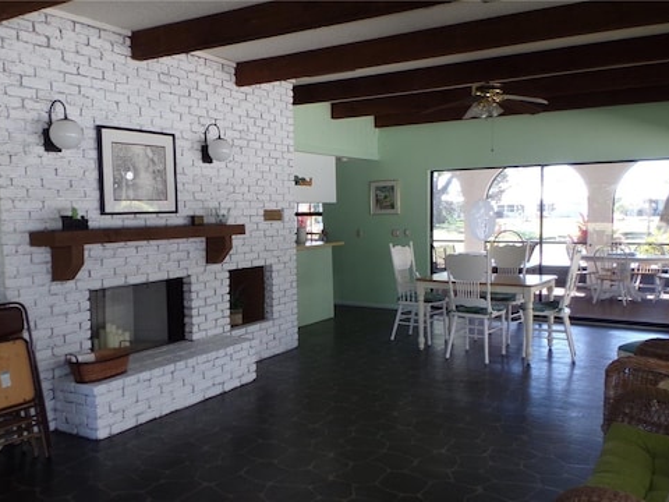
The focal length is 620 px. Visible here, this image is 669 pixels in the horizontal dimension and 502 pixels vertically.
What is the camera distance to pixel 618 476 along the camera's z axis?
224 cm

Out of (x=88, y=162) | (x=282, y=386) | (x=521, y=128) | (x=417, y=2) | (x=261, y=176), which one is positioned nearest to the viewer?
(x=417, y=2)

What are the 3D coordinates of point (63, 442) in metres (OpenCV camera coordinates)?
(-1.68, 1.19, 3.79)

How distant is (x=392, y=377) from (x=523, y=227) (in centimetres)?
406

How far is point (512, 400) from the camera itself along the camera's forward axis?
14.9 feet

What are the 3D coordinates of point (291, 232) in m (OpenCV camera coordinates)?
(-0.43, -0.19, 6.22)

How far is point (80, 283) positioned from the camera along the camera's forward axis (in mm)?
4130

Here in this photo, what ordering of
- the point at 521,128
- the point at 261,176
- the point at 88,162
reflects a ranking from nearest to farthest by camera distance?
the point at 88,162 → the point at 261,176 → the point at 521,128

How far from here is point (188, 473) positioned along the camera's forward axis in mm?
3342

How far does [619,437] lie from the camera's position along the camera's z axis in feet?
8.56

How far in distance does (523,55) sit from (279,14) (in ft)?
8.25

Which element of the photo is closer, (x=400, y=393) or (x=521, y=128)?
(x=400, y=393)

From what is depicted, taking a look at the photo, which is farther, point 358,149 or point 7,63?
point 358,149

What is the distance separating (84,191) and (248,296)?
7.55ft

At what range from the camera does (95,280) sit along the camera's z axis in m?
4.24

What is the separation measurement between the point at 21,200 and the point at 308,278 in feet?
13.9

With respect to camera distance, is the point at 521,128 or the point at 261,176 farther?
the point at 521,128

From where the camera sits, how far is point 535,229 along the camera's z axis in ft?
26.9

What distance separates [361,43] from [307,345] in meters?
3.09

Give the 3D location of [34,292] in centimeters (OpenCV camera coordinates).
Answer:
(-189, 26, 385)

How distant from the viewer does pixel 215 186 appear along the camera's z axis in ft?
17.3

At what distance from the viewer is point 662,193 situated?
24.8ft

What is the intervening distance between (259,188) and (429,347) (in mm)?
2305
